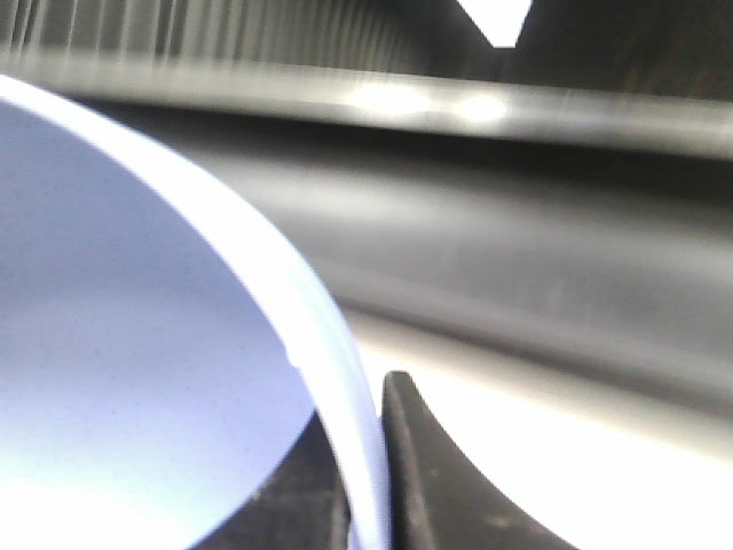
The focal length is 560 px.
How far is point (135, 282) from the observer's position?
0.461 ft

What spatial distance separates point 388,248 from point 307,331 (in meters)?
0.271

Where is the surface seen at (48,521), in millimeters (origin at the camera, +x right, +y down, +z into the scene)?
(-82, 66, 144)

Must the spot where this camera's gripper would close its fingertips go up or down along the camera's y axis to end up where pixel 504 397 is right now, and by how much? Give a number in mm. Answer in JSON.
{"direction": "down", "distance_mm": 55}

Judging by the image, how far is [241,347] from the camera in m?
0.139

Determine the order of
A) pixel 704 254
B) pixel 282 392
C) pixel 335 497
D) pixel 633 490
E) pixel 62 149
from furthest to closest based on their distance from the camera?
pixel 633 490
pixel 704 254
pixel 282 392
pixel 62 149
pixel 335 497

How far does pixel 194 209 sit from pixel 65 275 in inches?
3.13

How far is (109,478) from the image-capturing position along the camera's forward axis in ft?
0.484

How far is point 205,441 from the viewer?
0.474 ft

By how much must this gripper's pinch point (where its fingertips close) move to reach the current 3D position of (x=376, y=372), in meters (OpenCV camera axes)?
(0.003, 0.046, 0.281)

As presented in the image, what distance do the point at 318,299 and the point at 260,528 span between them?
1.90 inches

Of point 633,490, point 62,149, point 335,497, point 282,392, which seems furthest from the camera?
point 633,490

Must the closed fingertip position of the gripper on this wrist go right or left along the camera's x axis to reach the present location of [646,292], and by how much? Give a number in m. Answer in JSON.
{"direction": "right", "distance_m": 0.142}

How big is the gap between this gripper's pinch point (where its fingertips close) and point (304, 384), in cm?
2.4

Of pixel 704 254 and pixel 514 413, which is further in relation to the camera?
pixel 514 413

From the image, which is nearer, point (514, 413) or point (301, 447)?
point (301, 447)

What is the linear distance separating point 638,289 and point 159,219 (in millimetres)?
252

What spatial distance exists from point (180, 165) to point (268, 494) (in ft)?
0.168

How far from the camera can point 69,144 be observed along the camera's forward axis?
107mm

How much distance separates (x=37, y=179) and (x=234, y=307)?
50 mm

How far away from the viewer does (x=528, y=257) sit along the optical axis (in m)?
0.318

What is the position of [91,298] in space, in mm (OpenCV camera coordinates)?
(-71, 9, 143)

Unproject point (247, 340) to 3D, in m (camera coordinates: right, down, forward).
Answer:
(-0.030, 0.019, 0.138)

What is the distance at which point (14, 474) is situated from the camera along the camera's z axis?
145 mm

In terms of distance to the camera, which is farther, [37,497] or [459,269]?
[459,269]

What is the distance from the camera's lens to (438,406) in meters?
0.382

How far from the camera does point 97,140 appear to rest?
84mm
